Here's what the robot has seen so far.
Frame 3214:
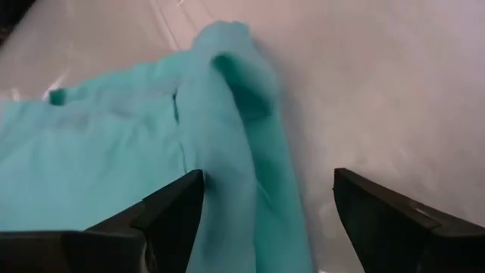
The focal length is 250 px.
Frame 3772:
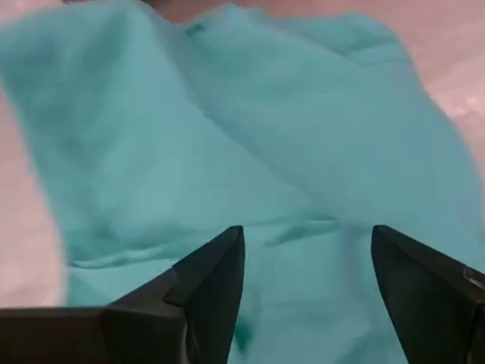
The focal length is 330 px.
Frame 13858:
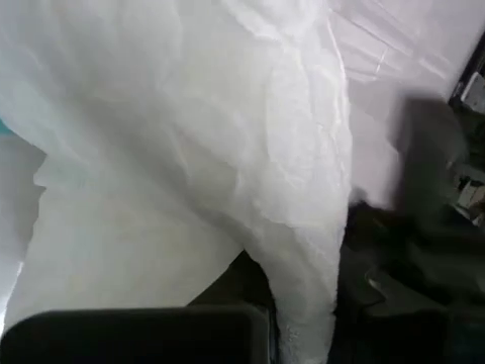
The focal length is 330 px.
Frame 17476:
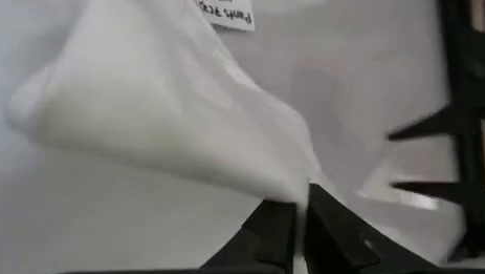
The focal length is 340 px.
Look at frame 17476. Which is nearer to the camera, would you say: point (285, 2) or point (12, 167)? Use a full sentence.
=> Point (285, 2) and point (12, 167) differ in depth, and the closer of them is point (12, 167).
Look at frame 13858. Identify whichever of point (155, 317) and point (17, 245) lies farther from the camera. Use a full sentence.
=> Of the pair point (155, 317) and point (17, 245), the one farther out is point (17, 245).
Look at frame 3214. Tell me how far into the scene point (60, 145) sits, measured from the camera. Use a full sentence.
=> From the lens, point (60, 145) is about 171 millimeters away.
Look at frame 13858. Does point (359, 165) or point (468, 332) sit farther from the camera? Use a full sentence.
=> Of the two, point (359, 165) and point (468, 332), the farther is point (359, 165).
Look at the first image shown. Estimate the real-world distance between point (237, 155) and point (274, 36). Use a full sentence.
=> Measured point to point, point (237, 155) and point (274, 36) are 76 millimeters apart.
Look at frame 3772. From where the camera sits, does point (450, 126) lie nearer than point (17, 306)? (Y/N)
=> Y.
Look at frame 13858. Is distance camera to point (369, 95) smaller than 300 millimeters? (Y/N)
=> N.
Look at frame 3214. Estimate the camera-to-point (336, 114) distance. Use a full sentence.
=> Seen from the camera, point (336, 114) lies at a depth of 117 millimeters.
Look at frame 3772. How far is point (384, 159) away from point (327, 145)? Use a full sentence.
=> The distance of point (384, 159) from point (327, 145) is about 38 millimeters.
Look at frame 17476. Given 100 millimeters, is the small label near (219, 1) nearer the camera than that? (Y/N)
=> N.
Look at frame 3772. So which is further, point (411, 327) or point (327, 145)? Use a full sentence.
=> Of point (411, 327) and point (327, 145), the more distant from the viewpoint is point (327, 145).
